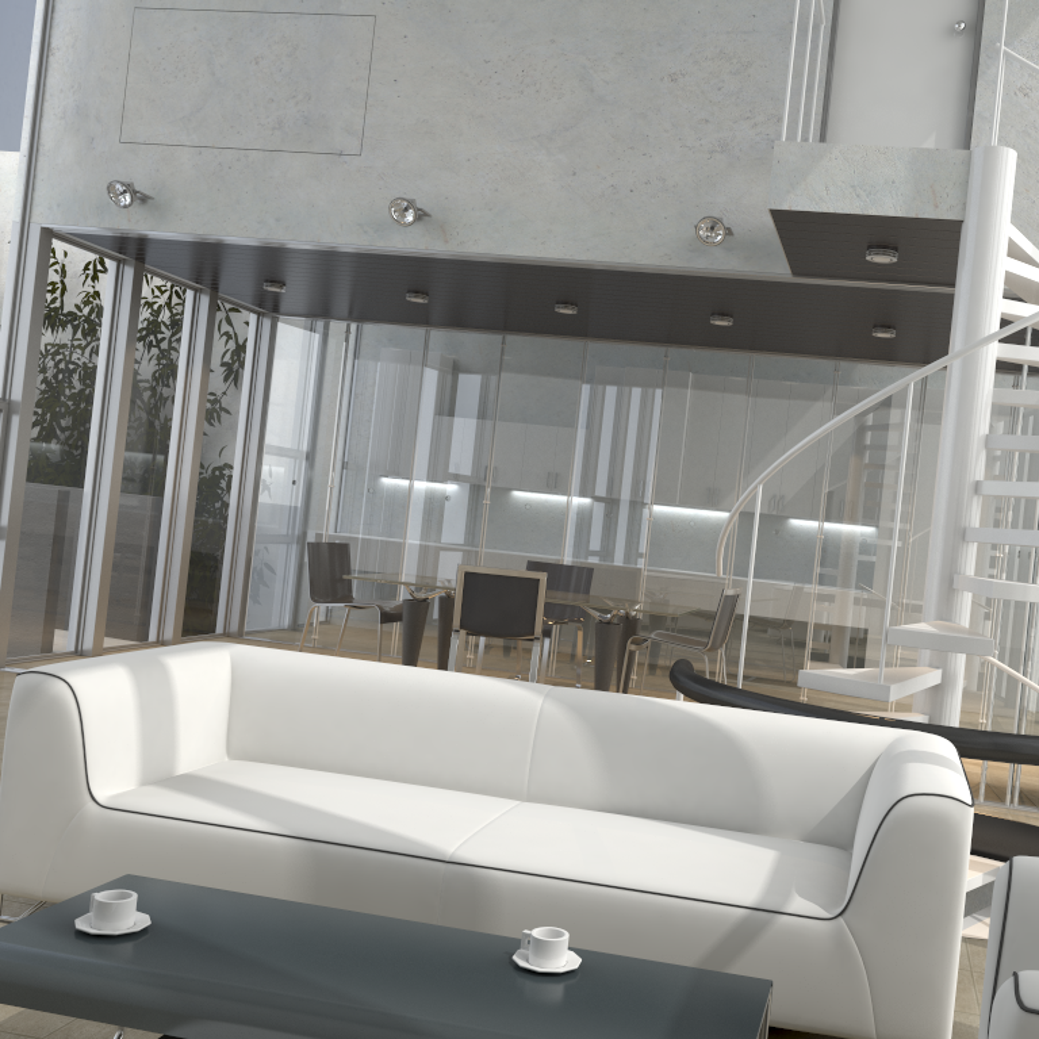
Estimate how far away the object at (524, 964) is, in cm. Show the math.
Edge pixels: (511, 959), (582, 960)
Physical size ≈ 13.8 cm
Size in pixels = √((582 - 511)² + (960 - 959)²) = 71 px
Focal length ≈ 1200 px
Distance from the camera = focal length × physical size / size in pixels = 1200 × 13.8 / 71 = 233.2 cm
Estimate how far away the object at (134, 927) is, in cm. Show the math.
Edge pixels: (74, 925), (151, 922)
Physical size ≈ 14.8 cm
Size in pixels = √((151 - 74)² + (925 - 922)²) = 77 px
Distance from the camera = focal length × physical size / size in pixels = 1200 × 14.8 / 77 = 230.6 cm
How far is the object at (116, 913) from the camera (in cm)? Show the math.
Edge pixels: (90, 909), (136, 909)
Physical size ≈ 8.8 cm
Size in pixels = 136 - 90 = 46 px
Distance from the camera = focal length × physical size / size in pixels = 1200 × 8.8 / 46 = 229.6 cm
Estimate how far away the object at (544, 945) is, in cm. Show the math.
Edge pixels: (520, 947), (567, 947)
Physical size ≈ 9.2 cm
Size in pixels = 567 - 520 = 47 px
Distance from the camera = focal length × physical size / size in pixels = 1200 × 9.2 / 47 = 234.9 cm
